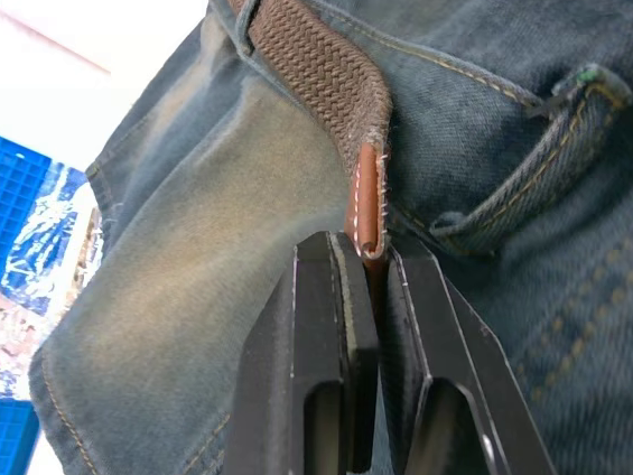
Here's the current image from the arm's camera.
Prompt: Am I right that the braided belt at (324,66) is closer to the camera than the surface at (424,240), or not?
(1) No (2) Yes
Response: (1) No

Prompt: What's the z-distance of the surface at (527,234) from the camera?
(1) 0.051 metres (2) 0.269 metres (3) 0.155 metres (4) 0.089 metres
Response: (4) 0.089 metres

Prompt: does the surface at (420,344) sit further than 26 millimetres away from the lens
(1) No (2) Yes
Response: (2) Yes

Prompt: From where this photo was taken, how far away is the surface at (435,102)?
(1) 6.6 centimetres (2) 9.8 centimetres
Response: (2) 9.8 centimetres

